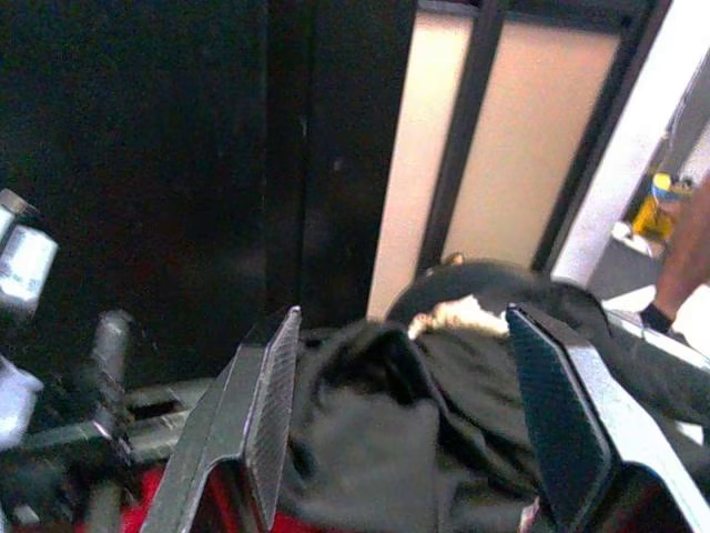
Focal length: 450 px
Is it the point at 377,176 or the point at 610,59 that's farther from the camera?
The point at 610,59.
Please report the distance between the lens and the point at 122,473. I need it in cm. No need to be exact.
Around 17 cm.
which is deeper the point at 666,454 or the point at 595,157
The point at 595,157.
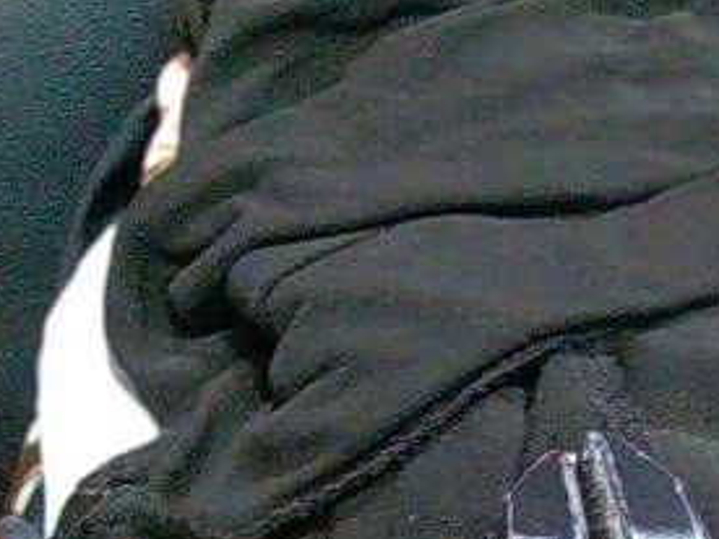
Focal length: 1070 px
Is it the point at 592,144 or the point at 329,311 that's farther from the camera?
The point at 592,144.
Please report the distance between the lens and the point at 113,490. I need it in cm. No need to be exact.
Around 17 cm.
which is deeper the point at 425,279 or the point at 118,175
The point at 118,175.
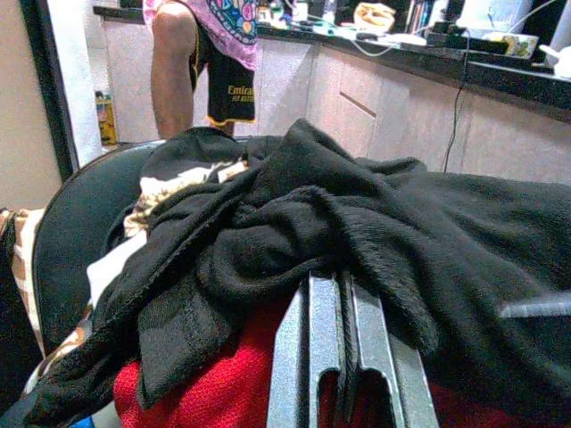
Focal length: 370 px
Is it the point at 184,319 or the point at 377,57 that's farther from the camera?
The point at 377,57.
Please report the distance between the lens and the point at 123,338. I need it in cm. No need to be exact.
Around 11 cm.
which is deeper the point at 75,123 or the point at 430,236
The point at 75,123.
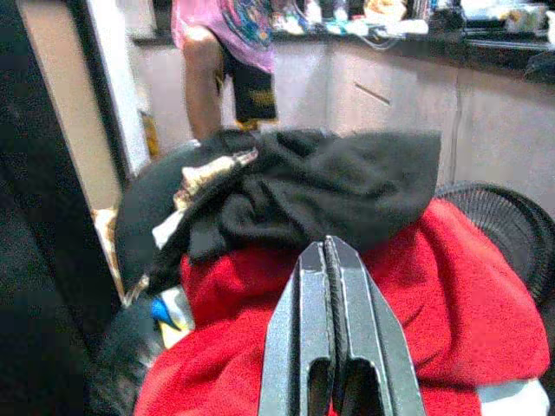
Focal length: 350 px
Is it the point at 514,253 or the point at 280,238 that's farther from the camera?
The point at 514,253.
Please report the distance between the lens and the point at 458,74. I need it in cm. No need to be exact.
Around 85 cm.
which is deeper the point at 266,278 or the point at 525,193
The point at 525,193.
